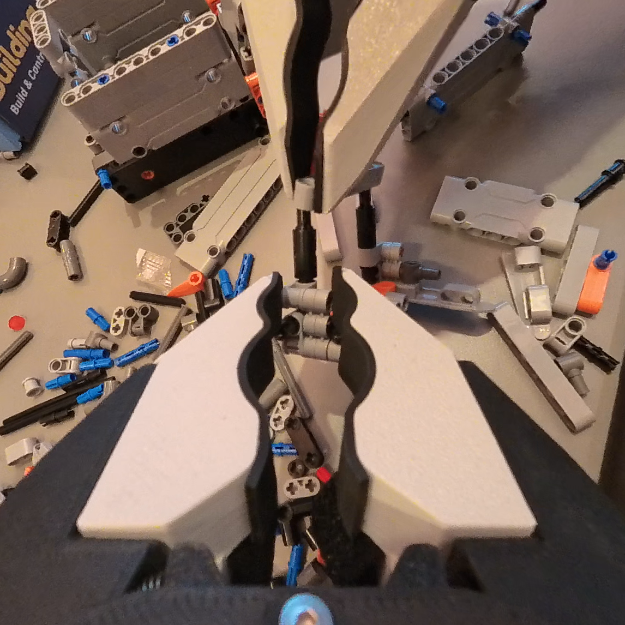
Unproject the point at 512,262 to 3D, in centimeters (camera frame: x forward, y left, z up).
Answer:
(18.9, -8.6, 2.1)

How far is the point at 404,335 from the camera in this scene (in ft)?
0.334

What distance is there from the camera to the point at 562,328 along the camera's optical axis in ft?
0.564

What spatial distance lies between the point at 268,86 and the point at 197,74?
0.085 meters

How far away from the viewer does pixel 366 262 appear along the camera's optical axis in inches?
7.45

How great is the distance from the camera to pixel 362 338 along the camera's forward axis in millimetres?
100

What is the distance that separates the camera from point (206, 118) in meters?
0.211

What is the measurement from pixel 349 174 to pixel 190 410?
8.1 centimetres

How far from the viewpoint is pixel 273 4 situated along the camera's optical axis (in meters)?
0.115

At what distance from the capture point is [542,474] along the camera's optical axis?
2.75 inches

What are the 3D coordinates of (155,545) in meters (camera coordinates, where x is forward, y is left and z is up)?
(0.061, 0.022, -0.033)

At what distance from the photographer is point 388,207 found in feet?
0.698

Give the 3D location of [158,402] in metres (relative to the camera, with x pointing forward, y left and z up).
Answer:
(0.083, 0.029, -0.017)

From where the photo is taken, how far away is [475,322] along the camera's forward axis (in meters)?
0.187
